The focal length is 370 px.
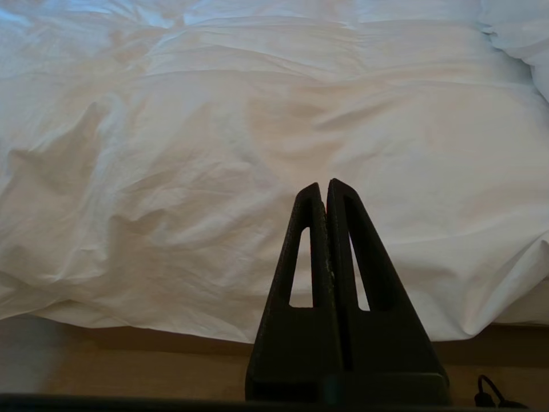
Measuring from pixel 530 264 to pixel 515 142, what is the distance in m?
0.130

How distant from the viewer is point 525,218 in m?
0.306

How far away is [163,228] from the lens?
1.256 ft

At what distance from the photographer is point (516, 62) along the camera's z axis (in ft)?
1.502

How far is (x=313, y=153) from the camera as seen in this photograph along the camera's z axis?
0.376 m

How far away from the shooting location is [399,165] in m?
0.361

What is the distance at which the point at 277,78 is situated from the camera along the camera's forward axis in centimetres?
41.9

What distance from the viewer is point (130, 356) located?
2.638ft

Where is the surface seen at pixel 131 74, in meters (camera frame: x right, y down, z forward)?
(-0.180, -0.167, 0.476)

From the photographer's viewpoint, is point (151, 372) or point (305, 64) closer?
point (305, 64)

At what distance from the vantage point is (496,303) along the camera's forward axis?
304 millimetres

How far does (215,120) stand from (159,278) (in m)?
0.182

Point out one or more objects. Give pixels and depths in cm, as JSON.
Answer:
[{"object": "duvet", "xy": [211, 143], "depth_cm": 36.8}]

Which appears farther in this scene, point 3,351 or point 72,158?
point 3,351

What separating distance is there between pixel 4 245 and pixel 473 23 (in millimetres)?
689

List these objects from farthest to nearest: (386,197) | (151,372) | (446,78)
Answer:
(151,372) → (446,78) → (386,197)

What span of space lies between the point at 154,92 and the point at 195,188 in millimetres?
127

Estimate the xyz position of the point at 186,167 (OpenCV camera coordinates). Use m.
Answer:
(-0.086, -0.037, 0.369)
